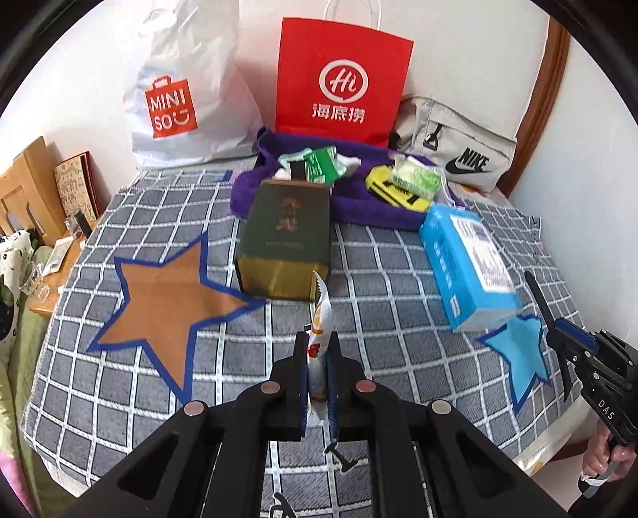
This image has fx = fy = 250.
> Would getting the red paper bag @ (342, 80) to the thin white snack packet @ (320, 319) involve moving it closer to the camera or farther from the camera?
closer
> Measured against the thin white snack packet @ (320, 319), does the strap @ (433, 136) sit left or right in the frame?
right
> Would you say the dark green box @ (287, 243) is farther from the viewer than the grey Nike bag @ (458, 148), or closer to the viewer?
closer
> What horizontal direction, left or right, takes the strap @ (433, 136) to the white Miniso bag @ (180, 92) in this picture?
left
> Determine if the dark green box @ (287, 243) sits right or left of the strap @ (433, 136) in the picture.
left
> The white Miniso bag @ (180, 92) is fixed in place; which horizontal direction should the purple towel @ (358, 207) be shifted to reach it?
left
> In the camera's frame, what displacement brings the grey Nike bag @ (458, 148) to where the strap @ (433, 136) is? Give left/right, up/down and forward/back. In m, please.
left by 0.058 m / up by 0.018 m / forward by 0.002 m
